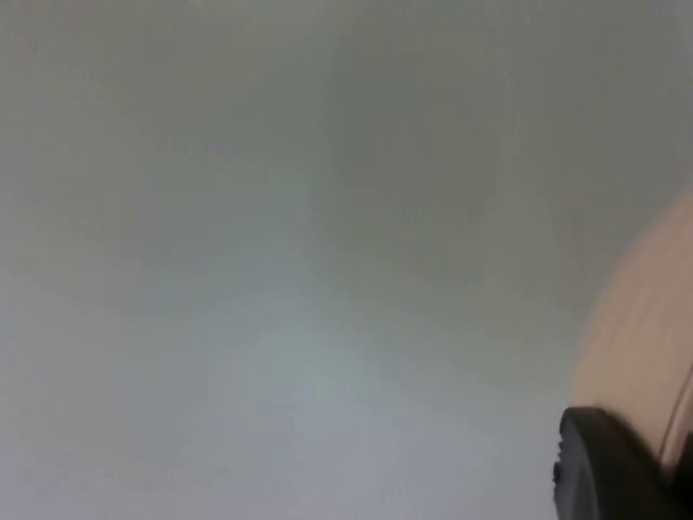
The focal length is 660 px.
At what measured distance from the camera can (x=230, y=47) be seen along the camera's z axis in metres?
0.18

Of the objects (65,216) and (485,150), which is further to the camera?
(485,150)

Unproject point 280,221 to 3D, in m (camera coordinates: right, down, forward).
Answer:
(-0.021, -0.015, 0.196)

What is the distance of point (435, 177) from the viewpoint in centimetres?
20.8

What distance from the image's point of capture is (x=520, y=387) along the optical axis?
0.762 ft

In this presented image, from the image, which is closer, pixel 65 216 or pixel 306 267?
pixel 65 216

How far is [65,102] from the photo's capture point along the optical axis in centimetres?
17.2

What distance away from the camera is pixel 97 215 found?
0.18 m

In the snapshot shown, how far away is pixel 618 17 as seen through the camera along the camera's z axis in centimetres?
21.8

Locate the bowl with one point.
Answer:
(639,336)

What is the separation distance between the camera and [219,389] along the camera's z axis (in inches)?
7.89

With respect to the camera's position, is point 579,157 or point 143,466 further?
point 579,157

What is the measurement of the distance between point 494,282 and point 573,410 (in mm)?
107

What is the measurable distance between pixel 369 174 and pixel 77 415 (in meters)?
0.11

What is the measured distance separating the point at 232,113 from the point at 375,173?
4.6 centimetres

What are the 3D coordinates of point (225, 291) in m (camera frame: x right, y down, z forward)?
(-0.037, 0.006, 0.195)

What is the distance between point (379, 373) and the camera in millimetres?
215

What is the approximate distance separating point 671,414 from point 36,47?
0.16 metres
